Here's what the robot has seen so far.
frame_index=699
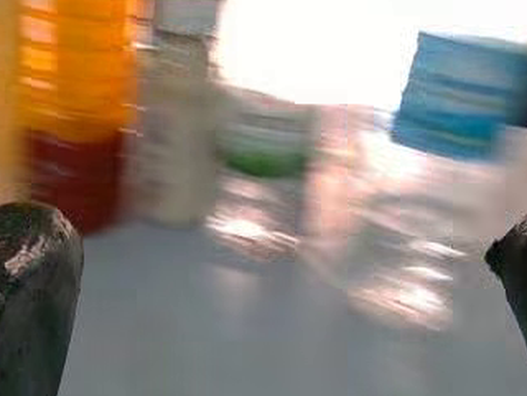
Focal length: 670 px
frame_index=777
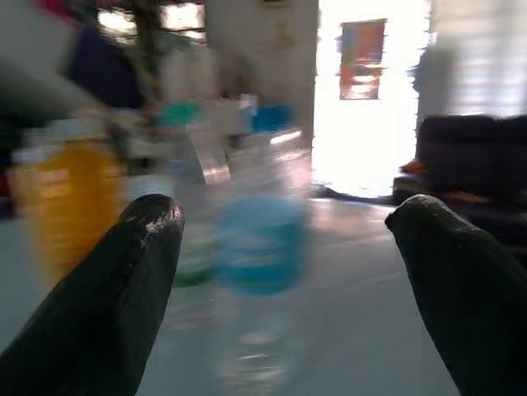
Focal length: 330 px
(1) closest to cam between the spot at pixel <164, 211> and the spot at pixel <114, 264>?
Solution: The spot at pixel <114, 264>.
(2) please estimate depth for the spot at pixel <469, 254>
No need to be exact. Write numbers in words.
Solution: Three inches.
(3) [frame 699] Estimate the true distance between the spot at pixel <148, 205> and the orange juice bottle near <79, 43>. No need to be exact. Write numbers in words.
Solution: Four inches.
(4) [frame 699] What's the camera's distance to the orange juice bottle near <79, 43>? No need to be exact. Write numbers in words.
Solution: Fourteen inches.
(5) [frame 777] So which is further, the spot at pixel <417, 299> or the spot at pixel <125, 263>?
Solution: The spot at pixel <417, 299>.
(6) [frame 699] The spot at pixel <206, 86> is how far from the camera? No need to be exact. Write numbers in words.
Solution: Fifteen inches.
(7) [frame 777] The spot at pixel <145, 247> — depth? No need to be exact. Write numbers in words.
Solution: Three inches.
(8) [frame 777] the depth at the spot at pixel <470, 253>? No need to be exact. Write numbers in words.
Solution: Three inches.
